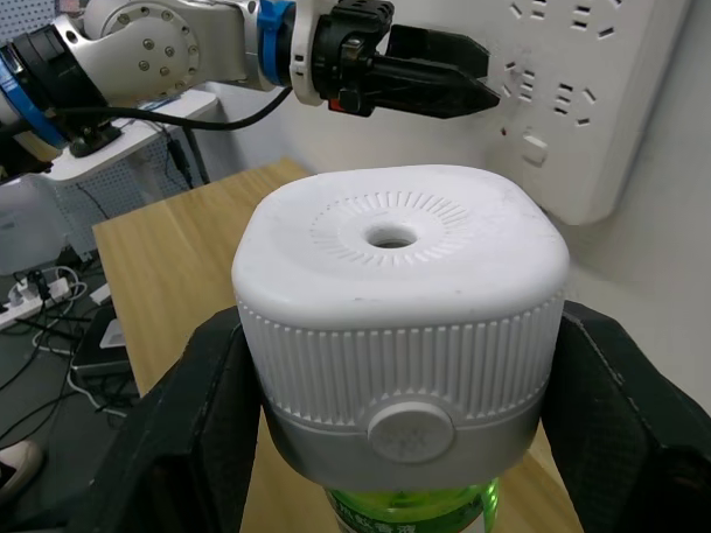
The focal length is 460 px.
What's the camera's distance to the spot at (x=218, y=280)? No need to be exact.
About 48 centimetres
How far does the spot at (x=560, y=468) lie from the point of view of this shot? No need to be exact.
About 8 centimetres
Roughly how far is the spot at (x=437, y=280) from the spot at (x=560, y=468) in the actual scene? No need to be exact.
About 5 centimetres
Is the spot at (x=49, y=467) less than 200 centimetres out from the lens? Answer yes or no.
Yes
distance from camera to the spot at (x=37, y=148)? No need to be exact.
About 26 centimetres
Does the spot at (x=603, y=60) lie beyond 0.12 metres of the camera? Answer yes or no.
Yes
